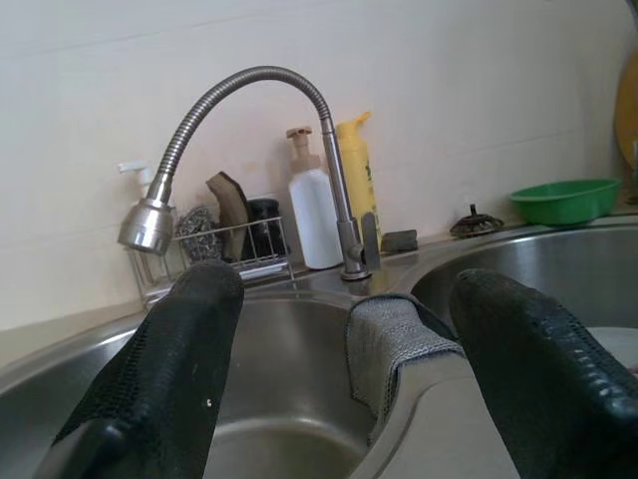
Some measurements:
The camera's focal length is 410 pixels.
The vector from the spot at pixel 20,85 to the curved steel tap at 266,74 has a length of 0.351 meters.
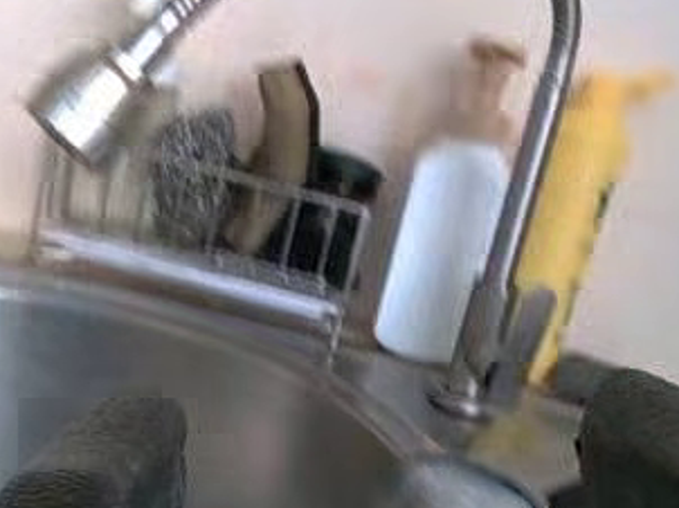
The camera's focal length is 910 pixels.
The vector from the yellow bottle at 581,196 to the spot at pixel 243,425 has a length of 0.239 meters.
